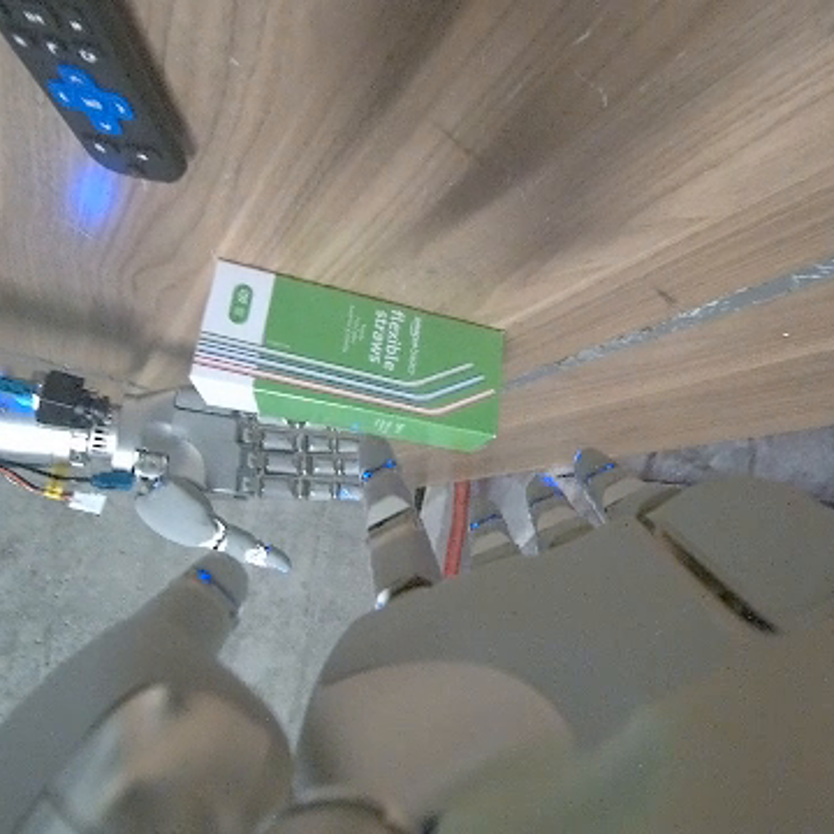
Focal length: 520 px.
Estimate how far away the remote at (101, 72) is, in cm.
19.6
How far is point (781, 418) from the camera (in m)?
0.485
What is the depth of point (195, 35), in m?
0.191
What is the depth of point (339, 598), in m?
0.952
